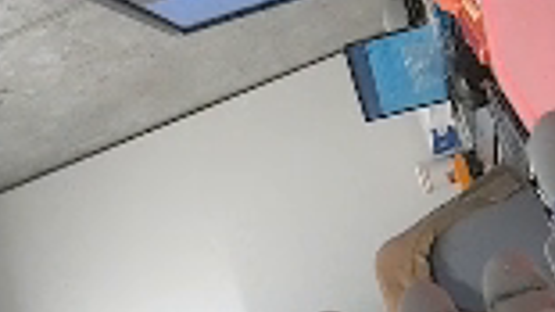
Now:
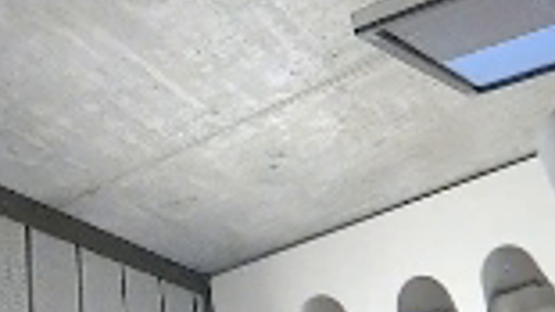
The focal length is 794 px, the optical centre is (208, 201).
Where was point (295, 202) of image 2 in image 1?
[25, 139]
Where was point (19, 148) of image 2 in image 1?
out of view
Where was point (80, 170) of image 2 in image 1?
out of view
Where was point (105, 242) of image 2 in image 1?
out of view
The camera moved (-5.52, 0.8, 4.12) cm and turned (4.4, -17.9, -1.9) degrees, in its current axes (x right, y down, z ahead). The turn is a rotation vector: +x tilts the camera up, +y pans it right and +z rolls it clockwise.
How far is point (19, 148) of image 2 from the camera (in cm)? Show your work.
Same point in image 1: out of view, so can't triangulate
Estimated depth ≈ 194.7 cm
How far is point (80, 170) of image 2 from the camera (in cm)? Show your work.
Same point in image 1: out of view, so can't triangulate
Estimated depth ≈ 208.4 cm
